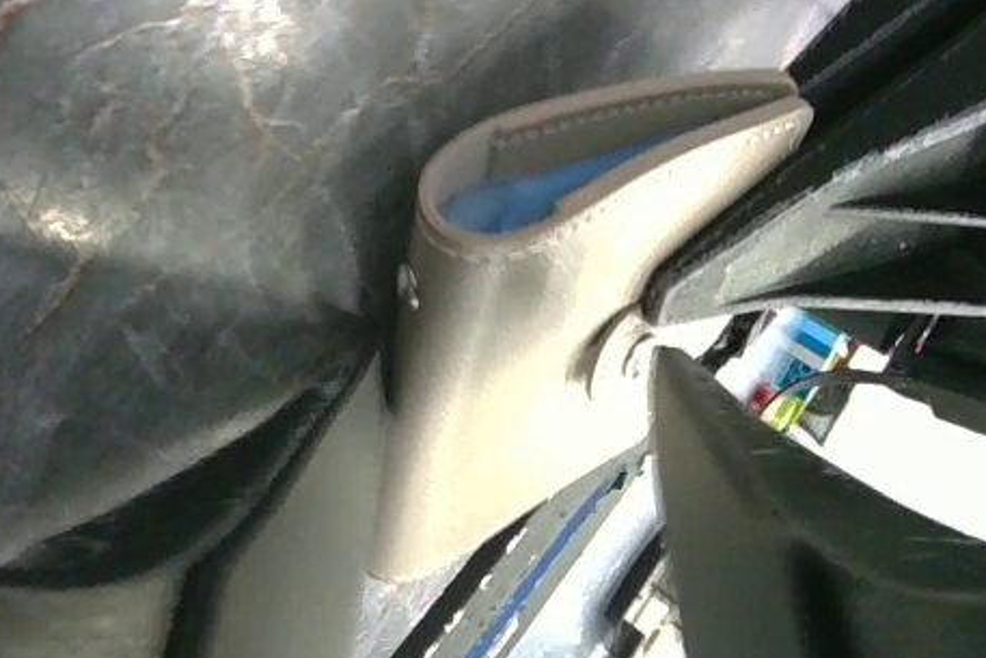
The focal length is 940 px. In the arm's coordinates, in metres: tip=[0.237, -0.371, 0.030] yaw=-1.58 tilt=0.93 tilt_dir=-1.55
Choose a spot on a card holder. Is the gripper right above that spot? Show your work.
Card holder: pixel (577, 184)
Where the gripper would land: (514, 358)
Error right in the picture ~ 0.012 m
Error up in the picture ~ 0.031 m
Picture right, in the arm's axes = (cos(yaw), sin(yaw)) = (cos(-1.58), sin(-1.58)) = (-0.009, -1.000)
Picture up, in the arm's axes = (-sin(yaw), cos(yaw)) = (1.000, -0.009)
Move = error right * picture right + error up * picture up = 0.012 * (-0.009, -1.000) + 0.031 * (1.000, -0.009) = (0.031, -0.012) m
Target = tip + move = (0.237, -0.371) + (0.031, -0.012) = (0.268, -0.383) m
Length of the move = sqrt(0.031**2 + (-0.012)**2) = 0.033 m
Lined up (within 0.02 m)? 0.033 >= 0.02, so no
